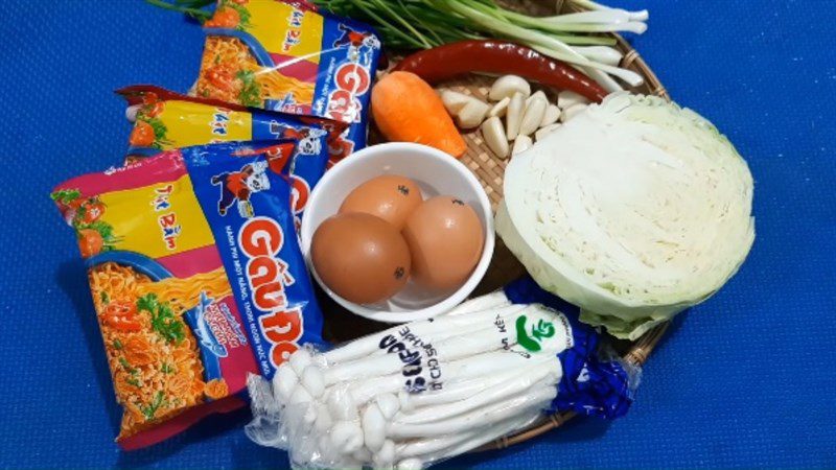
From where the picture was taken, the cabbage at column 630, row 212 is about 63.2 centimetres away.
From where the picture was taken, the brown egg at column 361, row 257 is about 61.0 centimetres away.
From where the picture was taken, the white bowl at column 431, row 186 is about 68.9 centimetres away.
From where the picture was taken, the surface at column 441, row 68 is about 72.0 centimetres away.
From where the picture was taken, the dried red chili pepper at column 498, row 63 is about 72.2 centimetres away.
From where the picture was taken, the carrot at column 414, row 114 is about 69.4 centimetres away.
